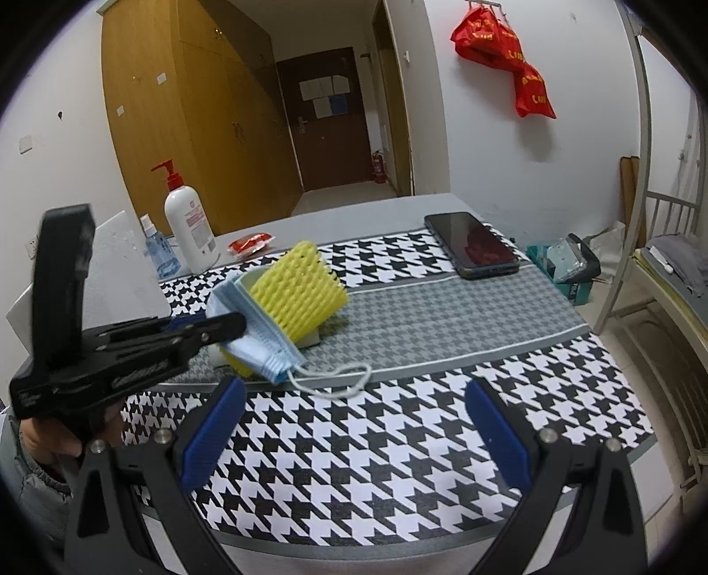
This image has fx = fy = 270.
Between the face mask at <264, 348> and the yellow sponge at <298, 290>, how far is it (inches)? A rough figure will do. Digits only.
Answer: 2
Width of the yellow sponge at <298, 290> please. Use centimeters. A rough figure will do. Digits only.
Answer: 6
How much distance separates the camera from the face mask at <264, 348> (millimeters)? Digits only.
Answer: 196
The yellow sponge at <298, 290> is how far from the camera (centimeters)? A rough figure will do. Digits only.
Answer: 21
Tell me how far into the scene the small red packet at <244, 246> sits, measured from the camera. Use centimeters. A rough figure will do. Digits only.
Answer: 39
